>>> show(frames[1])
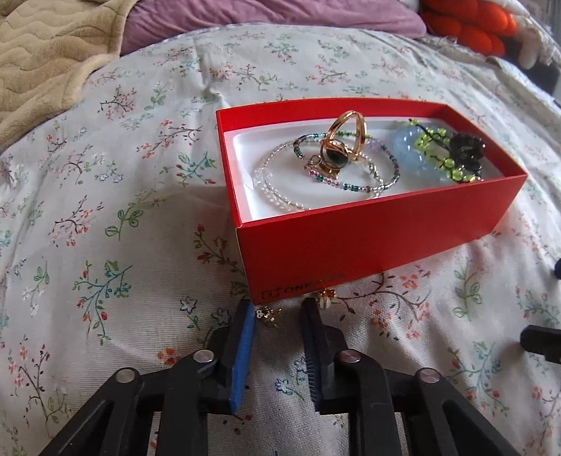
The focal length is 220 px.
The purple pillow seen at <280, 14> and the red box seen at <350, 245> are 60.3 centimeters apart.
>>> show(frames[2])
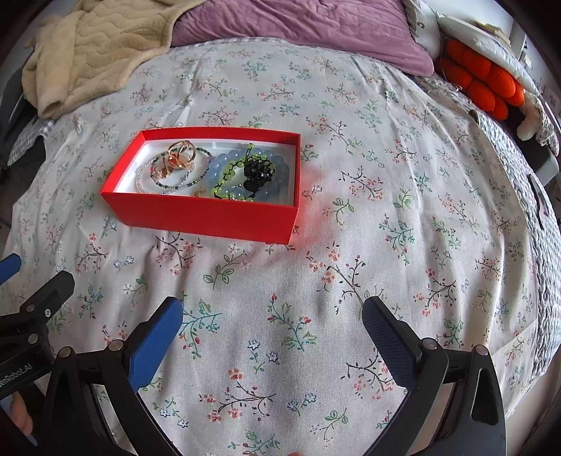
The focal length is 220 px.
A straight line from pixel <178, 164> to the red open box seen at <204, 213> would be 6.6 centimeters long.
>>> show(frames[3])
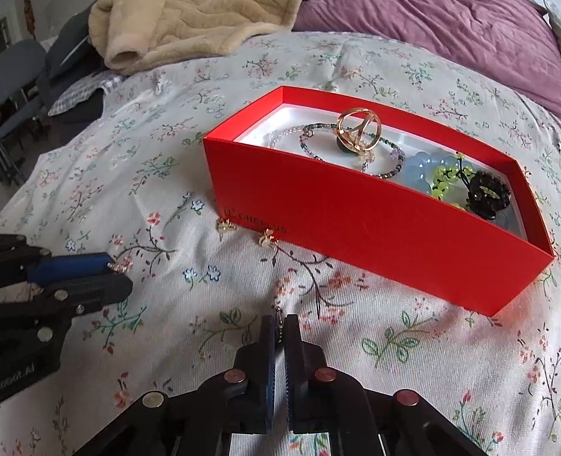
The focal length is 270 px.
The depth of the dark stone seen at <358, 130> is 14.2 centimeters.
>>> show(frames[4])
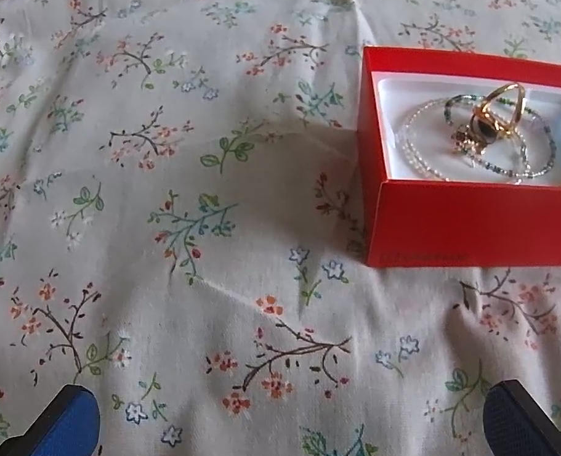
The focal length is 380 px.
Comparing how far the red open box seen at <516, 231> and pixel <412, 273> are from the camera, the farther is pixel <412, 273>.
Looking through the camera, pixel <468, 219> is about 17.0 centimeters away.
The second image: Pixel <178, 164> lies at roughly 18.4 centimeters from the camera.
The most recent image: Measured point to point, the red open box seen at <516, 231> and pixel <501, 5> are 25.2 centimeters apart.
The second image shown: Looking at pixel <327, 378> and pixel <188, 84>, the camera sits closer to pixel <327, 378>.
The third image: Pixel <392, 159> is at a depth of 14.6 centimeters.
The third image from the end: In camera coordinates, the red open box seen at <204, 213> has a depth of 16.4 centimeters.
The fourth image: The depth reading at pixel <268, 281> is 20.1 centimeters.
